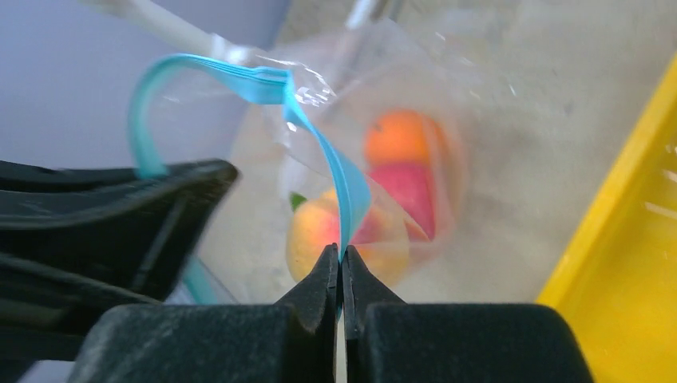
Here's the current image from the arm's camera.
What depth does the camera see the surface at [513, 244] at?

11.8 inches

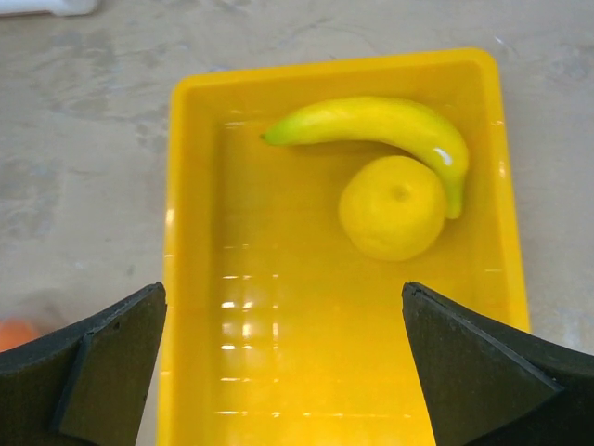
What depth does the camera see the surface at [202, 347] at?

12.7 inches

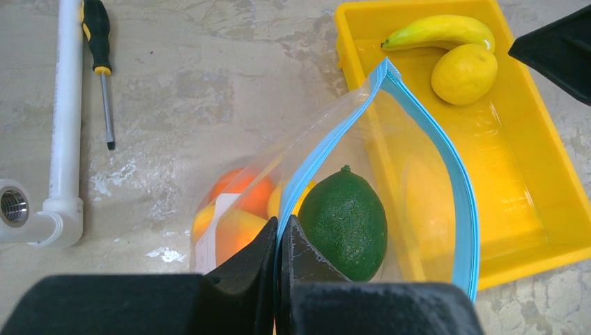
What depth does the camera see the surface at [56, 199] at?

11.9 inches

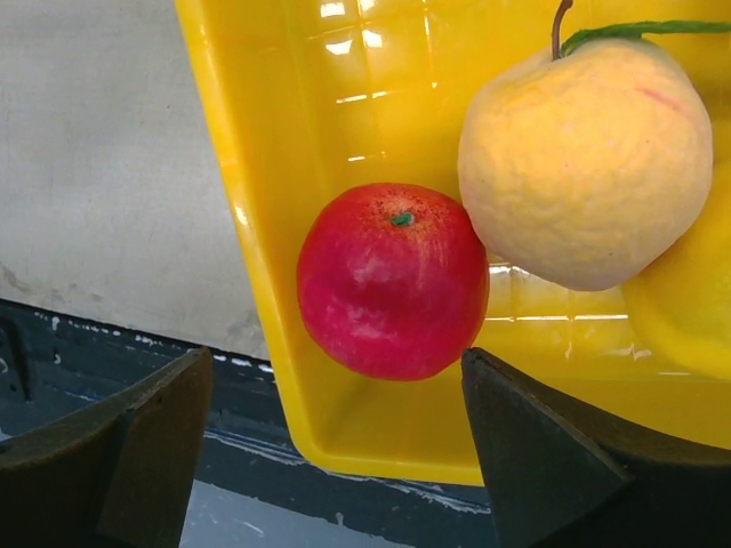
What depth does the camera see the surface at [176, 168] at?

10.2 inches

